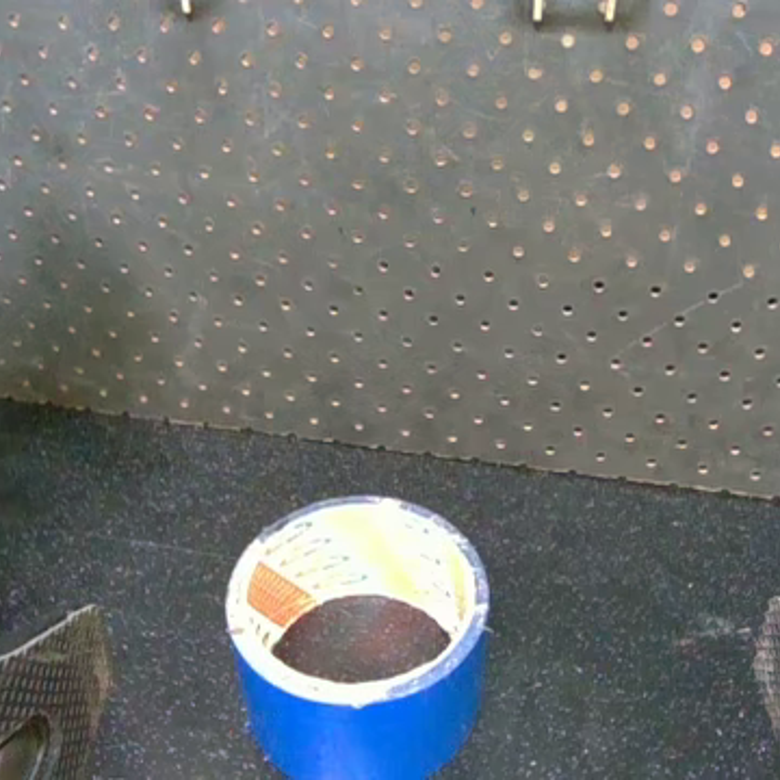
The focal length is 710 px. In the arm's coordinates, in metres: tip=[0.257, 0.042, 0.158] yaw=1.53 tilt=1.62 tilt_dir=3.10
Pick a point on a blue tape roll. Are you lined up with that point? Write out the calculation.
Blue tape roll: pixel (386, 737)
Going straight down, the gripper lands: below the image
Gap right in the image ~ -0.016 m
Gap up in the image ~ 0.052 m
Image right, in the arm's axes = (cos(yaw), sin(yaw)) = (cos(1.53), sin(1.53)) = (0.041, 0.999)
Image up, in the arm's axes = (-sin(yaw), cos(yaw)) = (-0.999, 0.041)
Move = gap right * image right + gap up * image up = -0.016 * (0.041, 0.999) + 0.052 * (-0.999, 0.041) = (-0.053, -0.014) m
Target = tip + move = (0.257, 0.042) + (-0.053, -0.014) = (0.204, 0.028) m
Length of the move = sqrt((-0.053)**2 + (-0.014)**2) = 0.055 m
Lined up (within 0.02 m)? 0.055 >= 0.02, so no
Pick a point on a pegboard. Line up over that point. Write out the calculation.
Pegboard: pixel (700, 245)
Going straight down, the gripper lands: below the image
Gap right in the image ~ 0.100 m
Gap up in the image ~ 0.234 m
Image right, in the arm's axes = (cos(yaw), sin(yaw)) = (cos(1.53), sin(1.53)) = (0.041, 0.999)
Image up, in the arm's axes = (-sin(yaw), cos(yaw)) = (-0.999, 0.041)
Move = gap right * image right + gap up * image up = 0.100 * (0.041, 0.999) + 0.234 * (-0.999, 0.041) = (-0.230, 0.109) m
Target = tip + move = (0.257, 0.042) + (-0.230, 0.109) = (0.027, 0.151) m
Length of the move = sqrt((-0.230)**2 + 0.109**2) = 0.255 m
Already lined up (within 0.02 m)? 0.255 >= 0.02, so no
